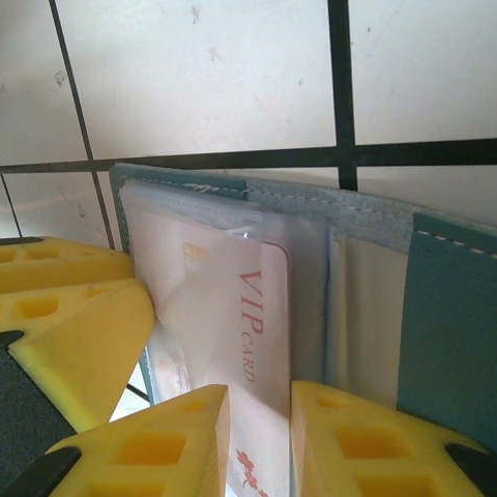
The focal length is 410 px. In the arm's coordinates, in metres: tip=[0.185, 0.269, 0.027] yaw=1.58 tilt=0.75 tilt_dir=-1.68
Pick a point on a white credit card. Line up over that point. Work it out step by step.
White credit card: pixel (256, 322)
Spot straight below the gripper: (265, 398)
Error right in the picture ≈ -0.003 m
Error up in the picture ≈ 0.019 m
Picture right, in the arm's axes = (cos(yaw), sin(yaw)) = (cos(1.58), sin(1.58)) = (-0.009, 1.000)
Picture up, in the arm's axes = (-sin(yaw), cos(yaw)) = (-1.000, -0.009)
Move = error right × picture right + error up × picture up = -0.003 × (-0.009, 1.000) + 0.019 × (-1.000, -0.009) = (-0.019, -0.003) m
New position = tip + move = (0.185, 0.269) + (-0.019, -0.003) = (0.166, 0.266) m
Length of the move = √((-0.019)² + (-0.003)²) = 0.019 m
Lined up to begin with (within 0.02 m)? 0.019 < 0.02, so yes
